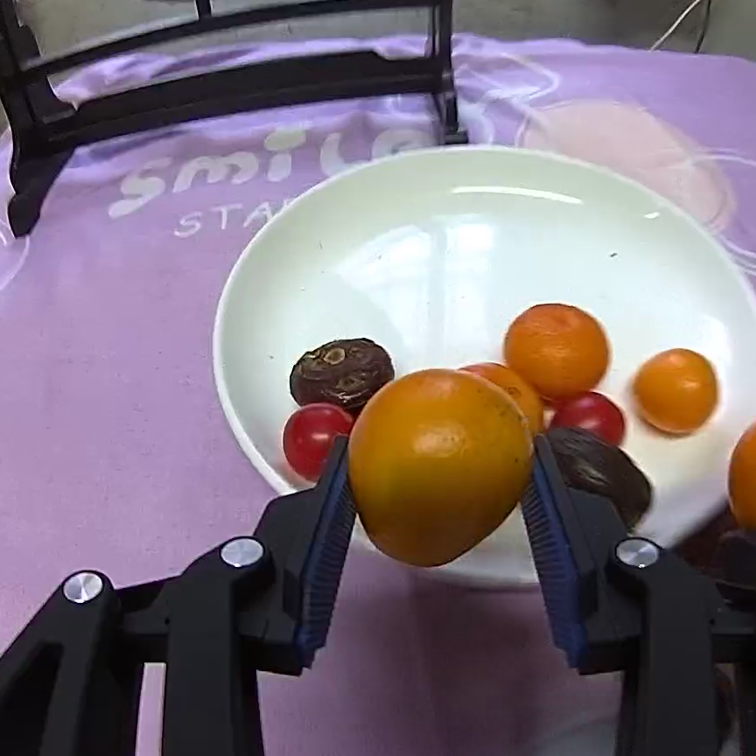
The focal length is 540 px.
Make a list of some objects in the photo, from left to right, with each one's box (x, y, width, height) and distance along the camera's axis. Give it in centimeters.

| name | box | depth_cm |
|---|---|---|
| red cherry tomato | [283, 403, 71, 77] | 18.1 |
| dark brown dried date | [290, 338, 105, 77] | 20.8 |
| dark brown dried date | [543, 427, 110, 104] | 16.4 |
| red cherry tomato | [550, 392, 76, 53] | 19.2 |

